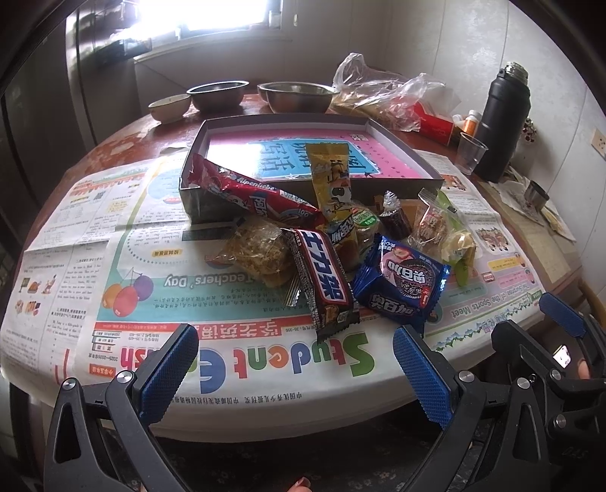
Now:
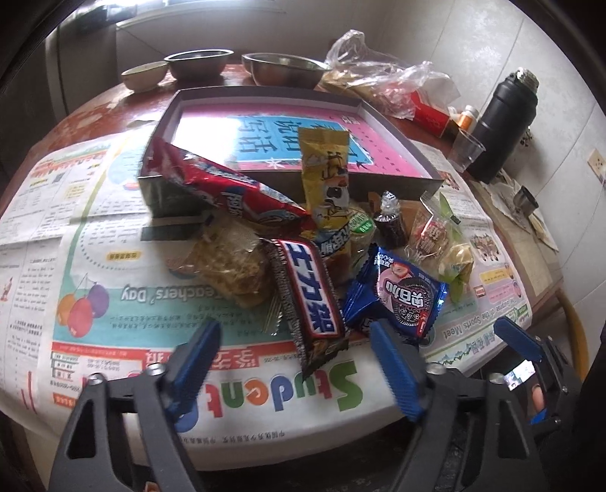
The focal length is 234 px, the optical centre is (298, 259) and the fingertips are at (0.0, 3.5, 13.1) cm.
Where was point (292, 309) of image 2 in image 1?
[307, 280]
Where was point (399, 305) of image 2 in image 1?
[401, 281]
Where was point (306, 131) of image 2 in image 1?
[312, 145]
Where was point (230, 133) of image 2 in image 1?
[254, 156]
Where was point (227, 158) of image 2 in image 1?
[252, 175]
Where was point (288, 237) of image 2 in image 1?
[303, 228]
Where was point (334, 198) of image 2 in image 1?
[338, 195]
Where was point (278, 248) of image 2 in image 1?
[295, 234]
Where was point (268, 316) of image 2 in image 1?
[289, 291]
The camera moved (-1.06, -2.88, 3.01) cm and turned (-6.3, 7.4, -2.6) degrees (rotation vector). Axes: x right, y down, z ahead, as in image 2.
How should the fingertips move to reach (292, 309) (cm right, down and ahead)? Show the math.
Match in image 1: (307, 280)
Lens distortion: small
Without the rotation = (307, 280) rotated by (6.3, -7.4, 2.6) degrees = (276, 254)
Shift in y = 254 - 309 = -55 px
Pixels from centre = 254 - 259 = -5 px
Depth = (focal length · move down - pixels from centre · move ahead) / shift = (234 · (-2.88) - (-5) · 3.01) / (-55) = (-673.92 - (-15.05)) / (-55) = -658.87 / (-55) = 12.0 cm
Right of the camera = (x - centre x) · depth / focal length = (292 - 298) · 12.0 / 234 = -0.3 cm
Down from the camera = (y - centre y) · depth / focal length = (309 - 259) · 12.0 / 234 = 2.6 cm
From the fingertips = (right, down, depth) - fingertips = (-0.3, 2.6, 12.0) - (0.0, 3.5, 13.1) = (-0.3, -0.9, -1.1) cm
Between the fingers? maybe
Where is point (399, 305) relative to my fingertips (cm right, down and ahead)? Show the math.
Match in image 1: (401, 281)
Lens distortion: small
Without the rotation = (401, 281) rotated by (6.3, -7.4, 2.6) degrees = (366, 259)
Shift in y = 259 - 305 = -46 px
Pixels from centre = 259 - 259 = 0 px
Depth = (focal length · move down - pixels from centre · move ahead) / shift = (234 · (-2.88) - 0 · 3.01) / (-46) = (-673.92 - 0) / (-46) = -673.92 / (-46) = 14.7 cm
Right of the camera ≈ 6.9 cm
Down from the camera ≈ 3.2 cm
From the fingertips = (right, down, depth) - fingertips = (6.9, 3.2, 14.7) - (0.0, 3.5, 13.1) = (6.9, -0.3, 1.6) cm
Between the fingers? no
